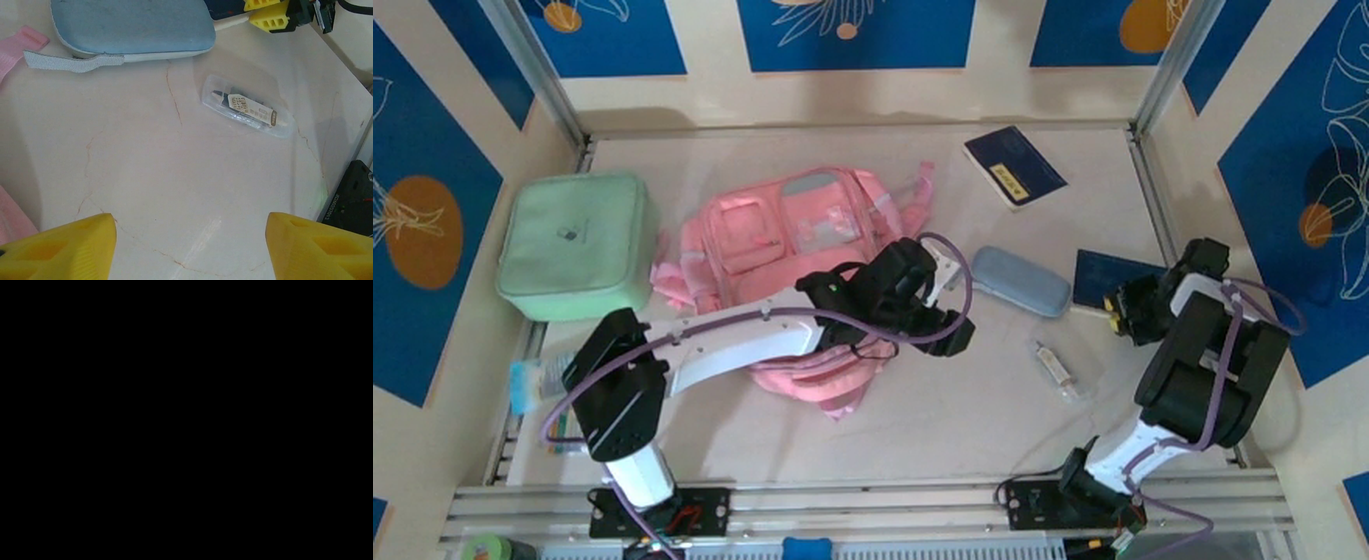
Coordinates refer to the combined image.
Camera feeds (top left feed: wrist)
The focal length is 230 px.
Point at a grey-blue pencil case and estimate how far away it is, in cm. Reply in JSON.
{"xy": [135, 26], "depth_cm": 23.2}
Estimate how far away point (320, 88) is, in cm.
36.7
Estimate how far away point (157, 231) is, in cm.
22.7
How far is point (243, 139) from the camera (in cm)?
28.9
